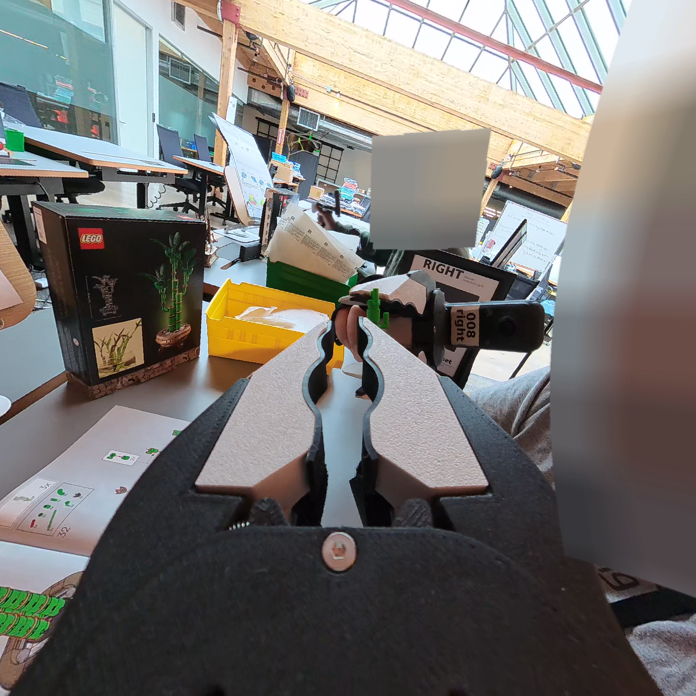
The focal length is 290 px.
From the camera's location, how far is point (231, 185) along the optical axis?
1.214m

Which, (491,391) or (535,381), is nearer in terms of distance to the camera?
(535,381)

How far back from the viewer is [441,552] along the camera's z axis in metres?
0.050

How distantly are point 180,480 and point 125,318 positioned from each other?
0.465 metres

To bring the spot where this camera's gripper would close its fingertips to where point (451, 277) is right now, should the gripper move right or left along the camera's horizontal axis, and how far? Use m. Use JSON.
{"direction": "right", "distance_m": 0.238}

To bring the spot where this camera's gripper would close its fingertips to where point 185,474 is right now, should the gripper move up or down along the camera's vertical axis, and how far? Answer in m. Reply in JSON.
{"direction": "down", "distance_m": 0.043}

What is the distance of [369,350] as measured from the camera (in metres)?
0.109

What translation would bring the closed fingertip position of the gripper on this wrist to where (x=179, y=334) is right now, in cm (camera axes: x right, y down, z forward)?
(-30.2, -1.0, 37.2)

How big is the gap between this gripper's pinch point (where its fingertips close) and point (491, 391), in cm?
38.1

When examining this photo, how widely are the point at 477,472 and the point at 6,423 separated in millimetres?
557

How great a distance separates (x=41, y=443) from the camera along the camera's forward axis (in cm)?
36.3

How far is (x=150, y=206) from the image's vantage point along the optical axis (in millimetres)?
4078

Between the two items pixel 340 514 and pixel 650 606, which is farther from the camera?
pixel 340 514

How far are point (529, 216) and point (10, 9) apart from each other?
6.209m

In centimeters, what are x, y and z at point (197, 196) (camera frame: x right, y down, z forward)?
(-239.9, -241.0, 465.0)

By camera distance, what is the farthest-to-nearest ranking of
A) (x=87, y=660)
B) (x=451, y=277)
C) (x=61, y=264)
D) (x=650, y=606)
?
(x=451, y=277) > (x=61, y=264) > (x=650, y=606) > (x=87, y=660)

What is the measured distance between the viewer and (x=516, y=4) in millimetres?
4884

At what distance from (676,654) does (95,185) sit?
11.789ft

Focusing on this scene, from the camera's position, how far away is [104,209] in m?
0.378

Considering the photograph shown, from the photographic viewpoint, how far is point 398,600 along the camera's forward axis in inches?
1.75

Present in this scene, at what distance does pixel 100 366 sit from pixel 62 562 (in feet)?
0.812

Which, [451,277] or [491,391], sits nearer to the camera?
[491,391]

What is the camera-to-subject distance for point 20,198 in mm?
1753

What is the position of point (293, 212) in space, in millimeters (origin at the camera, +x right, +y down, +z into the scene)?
(-150, -374, 804)

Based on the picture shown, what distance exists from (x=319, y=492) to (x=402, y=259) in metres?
0.541

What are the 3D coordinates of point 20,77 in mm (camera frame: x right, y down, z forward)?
(-3842, -3174, 3425)

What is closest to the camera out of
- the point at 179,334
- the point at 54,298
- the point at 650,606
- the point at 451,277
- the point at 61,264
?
the point at 650,606
